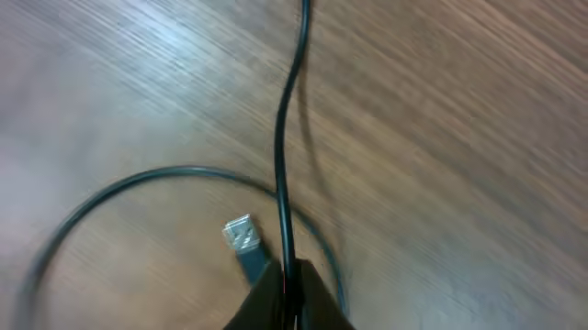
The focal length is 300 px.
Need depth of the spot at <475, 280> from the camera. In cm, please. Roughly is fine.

I'd say 13 cm.

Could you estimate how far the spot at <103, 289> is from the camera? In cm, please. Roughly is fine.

Maybe 14 cm.

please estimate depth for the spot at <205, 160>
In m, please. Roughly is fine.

Roughly 0.13 m.

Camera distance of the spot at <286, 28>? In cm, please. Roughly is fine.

13 cm.

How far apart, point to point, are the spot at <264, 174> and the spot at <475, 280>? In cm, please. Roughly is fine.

Estimated: 10 cm.

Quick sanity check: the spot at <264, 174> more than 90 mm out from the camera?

yes

